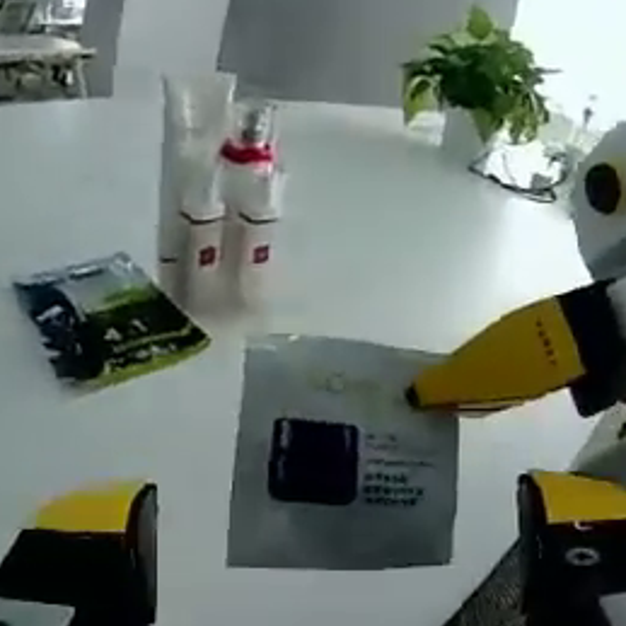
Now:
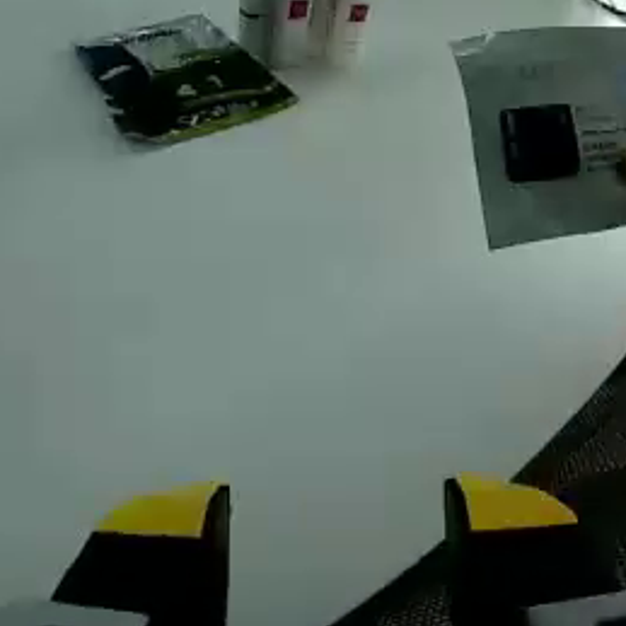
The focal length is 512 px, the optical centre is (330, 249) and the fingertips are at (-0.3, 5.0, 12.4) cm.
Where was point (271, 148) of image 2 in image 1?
[189, 392]
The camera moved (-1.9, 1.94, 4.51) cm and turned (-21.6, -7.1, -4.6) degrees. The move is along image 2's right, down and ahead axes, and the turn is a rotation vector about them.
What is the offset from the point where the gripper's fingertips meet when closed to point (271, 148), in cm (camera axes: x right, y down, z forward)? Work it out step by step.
In image 1: (189, 392)
Lens distortion: too large to triangulate
Depth ≈ 29.5 cm
Right of the camera = (x - centre x) · depth / focal length = (271 - 330) · 29.5 / 512 = -3.4 cm
Down from the camera = (y - centre y) · depth / focal length = (148 - 249) · 29.5 / 512 = -5.8 cm
From the fingertips = (right, down, depth) - fingertips = (-3.4, -5.8, 29.5) - (-0.3, 5.0, 12.4) = (-3.1, -10.8, 17.1) cm
Between the fingers? no
